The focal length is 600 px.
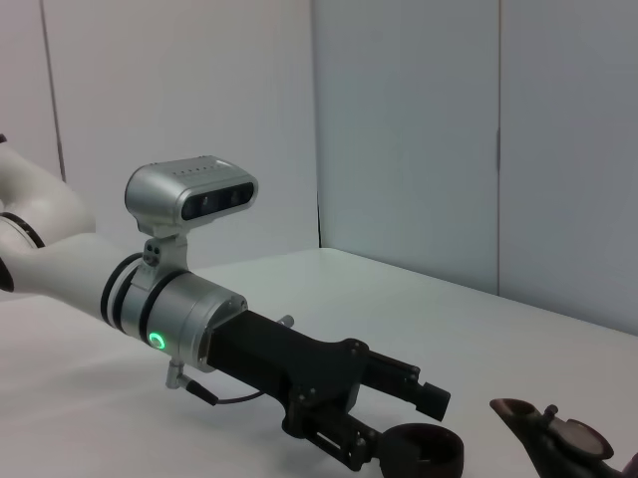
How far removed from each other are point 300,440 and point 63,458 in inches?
6.38

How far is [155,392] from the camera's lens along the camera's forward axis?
1.687 ft

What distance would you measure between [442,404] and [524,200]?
1.275 feet

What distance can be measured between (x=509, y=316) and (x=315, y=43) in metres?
0.550

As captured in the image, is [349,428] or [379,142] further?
[379,142]

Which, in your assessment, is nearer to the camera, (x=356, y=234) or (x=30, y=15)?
(x=30, y=15)

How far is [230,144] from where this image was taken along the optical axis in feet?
3.062

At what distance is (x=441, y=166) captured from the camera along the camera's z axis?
80.5cm

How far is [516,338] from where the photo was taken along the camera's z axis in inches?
24.11

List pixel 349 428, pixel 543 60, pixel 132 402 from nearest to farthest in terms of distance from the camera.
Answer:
pixel 349 428, pixel 132 402, pixel 543 60

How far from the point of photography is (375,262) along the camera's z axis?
3.098 feet

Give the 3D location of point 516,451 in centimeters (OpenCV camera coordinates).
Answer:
(12.8, 14.2, 40.8)

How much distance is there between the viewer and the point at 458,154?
0.778 metres

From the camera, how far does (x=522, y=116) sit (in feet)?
2.258

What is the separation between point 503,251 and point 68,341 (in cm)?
51.1

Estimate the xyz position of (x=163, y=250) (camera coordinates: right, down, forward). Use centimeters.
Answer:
(-10.7, 0.7, 40.0)

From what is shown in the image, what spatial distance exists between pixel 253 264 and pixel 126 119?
11.37 inches

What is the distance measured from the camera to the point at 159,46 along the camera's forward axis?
849 millimetres

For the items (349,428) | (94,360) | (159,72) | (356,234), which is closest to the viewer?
(349,428)

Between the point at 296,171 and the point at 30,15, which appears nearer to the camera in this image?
the point at 30,15

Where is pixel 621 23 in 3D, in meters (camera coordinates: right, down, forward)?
(0.280, -0.206, 0.576)

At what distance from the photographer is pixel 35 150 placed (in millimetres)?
787

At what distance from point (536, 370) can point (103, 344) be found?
42.8cm
